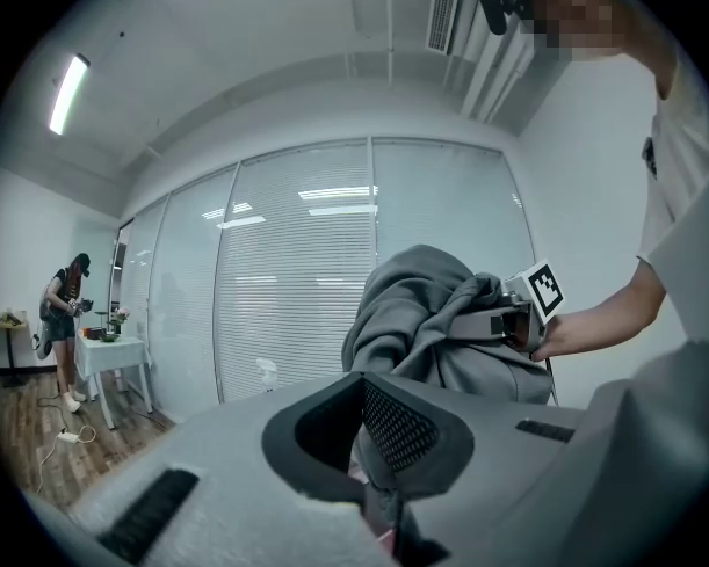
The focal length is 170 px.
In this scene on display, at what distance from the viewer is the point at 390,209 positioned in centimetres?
97.8

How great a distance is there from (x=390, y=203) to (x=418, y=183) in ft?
0.80

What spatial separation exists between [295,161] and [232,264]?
0.86m

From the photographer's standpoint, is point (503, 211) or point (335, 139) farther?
point (335, 139)

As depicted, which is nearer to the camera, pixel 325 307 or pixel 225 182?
pixel 325 307

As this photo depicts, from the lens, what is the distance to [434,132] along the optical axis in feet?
3.37

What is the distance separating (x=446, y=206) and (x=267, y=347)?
1361 millimetres

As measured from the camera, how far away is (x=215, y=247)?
3.535ft

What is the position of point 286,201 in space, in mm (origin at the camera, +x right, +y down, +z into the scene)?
(-452, -544, 1060)

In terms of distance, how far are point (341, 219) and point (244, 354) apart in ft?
3.33

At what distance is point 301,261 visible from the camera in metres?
0.98

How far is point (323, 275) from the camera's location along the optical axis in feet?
3.14

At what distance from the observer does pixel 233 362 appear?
0.95 metres

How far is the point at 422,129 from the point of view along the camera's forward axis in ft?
3.42

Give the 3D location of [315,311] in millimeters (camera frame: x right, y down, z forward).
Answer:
(-214, 151, 932)

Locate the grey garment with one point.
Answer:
(418, 317)

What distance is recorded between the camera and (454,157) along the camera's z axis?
99.9 centimetres
